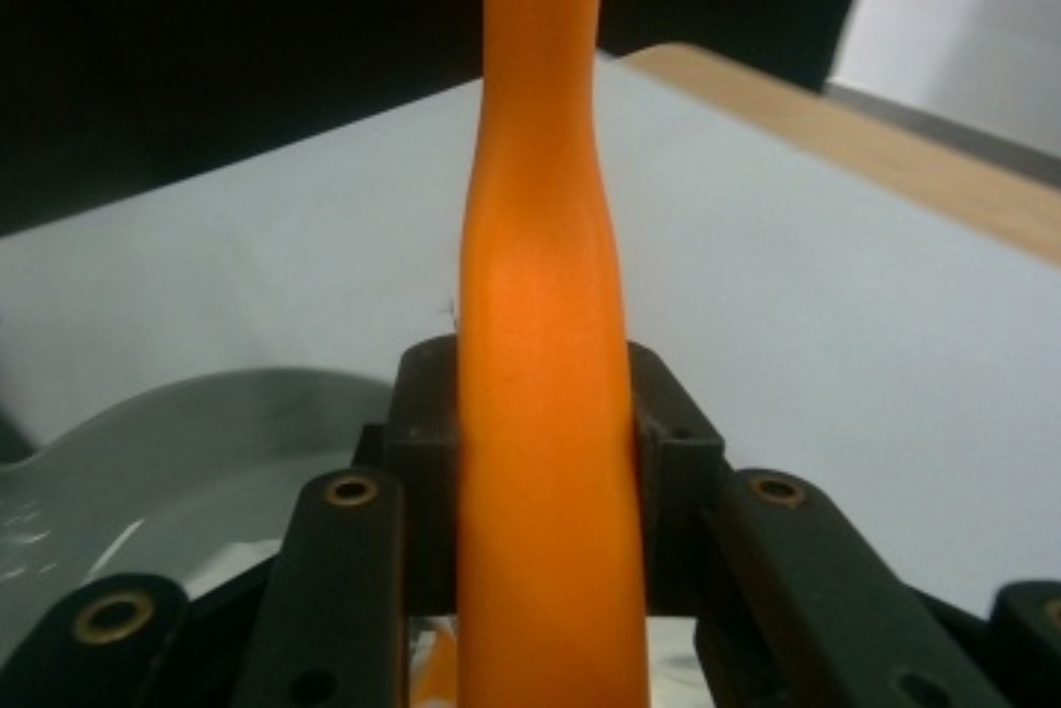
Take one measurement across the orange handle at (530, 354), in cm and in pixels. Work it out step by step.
True size ≈ 2.2 cm
Opposite edges: (459, 357), (624, 352)
Size in pixels = sqrt((624 - 459)^2 + (357 - 352)^2) = 165 px
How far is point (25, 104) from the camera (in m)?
0.875
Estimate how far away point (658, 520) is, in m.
0.077
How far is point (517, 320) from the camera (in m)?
0.085
